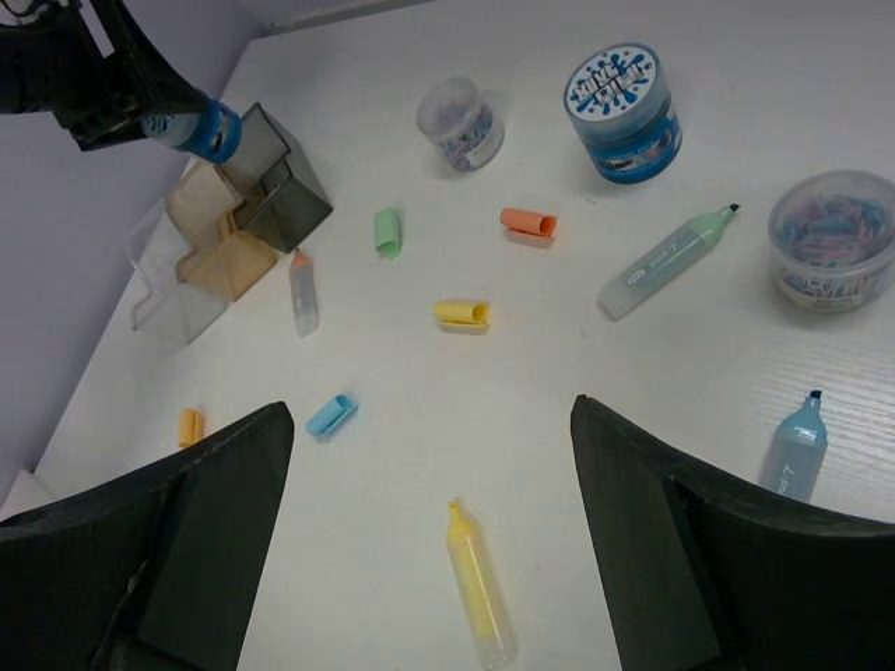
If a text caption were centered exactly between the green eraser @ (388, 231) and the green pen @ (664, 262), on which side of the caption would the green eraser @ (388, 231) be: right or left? left
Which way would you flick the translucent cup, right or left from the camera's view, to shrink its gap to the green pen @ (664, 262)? right
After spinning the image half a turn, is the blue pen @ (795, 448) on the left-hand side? yes
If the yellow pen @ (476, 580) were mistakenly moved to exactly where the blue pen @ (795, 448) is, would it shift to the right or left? right
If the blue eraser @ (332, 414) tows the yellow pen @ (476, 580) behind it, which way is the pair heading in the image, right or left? left
